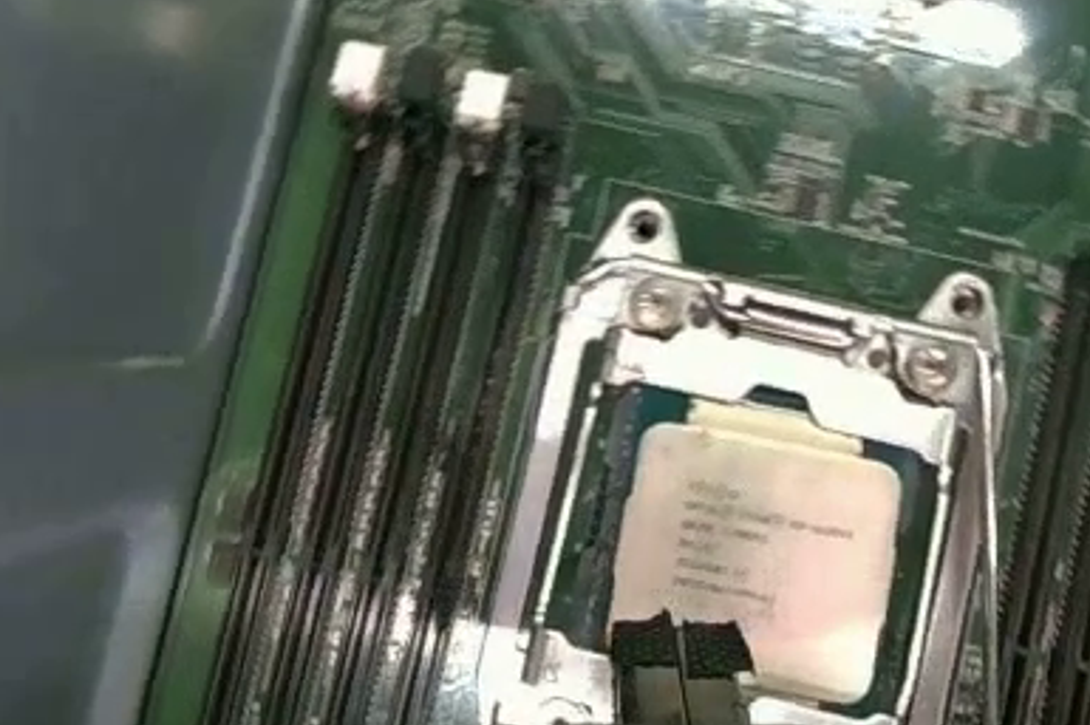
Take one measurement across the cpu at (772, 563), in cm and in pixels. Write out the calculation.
True span ≈ 4.4 cm
Endpoints: (621, 533), (890, 587)
Span in the image = √((890 - 621)² + (587 - 533)²) = 274 px
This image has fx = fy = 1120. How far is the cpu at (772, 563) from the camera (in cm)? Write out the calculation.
Distance = focal length × true span / span in the image = 1120 × 4.4 / 274 = 18.0 cm
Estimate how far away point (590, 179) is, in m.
0.194
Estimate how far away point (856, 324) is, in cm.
18.5
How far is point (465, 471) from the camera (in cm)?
18.9
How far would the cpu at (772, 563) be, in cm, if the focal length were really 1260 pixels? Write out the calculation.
Distance = focal length × true span / span in the image = 1260 × 4.4 / 274 = 20.2 cm
